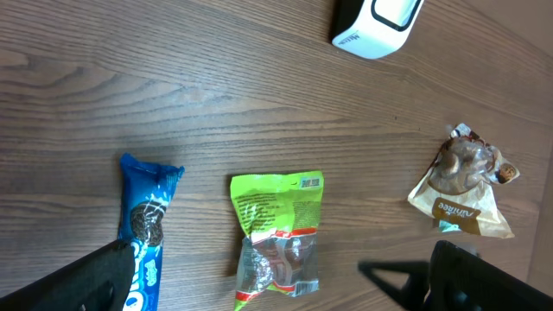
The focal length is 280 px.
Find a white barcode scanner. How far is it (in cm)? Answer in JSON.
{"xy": [373, 22], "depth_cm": 34.0}
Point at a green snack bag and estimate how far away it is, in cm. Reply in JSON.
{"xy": [275, 199], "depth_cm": 37.3}
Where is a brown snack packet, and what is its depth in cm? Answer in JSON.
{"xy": [452, 194], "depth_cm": 48.4}
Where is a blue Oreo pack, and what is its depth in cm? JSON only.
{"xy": [150, 178], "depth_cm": 27.2}
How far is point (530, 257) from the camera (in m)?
0.805
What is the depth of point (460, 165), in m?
0.492
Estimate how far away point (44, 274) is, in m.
0.265
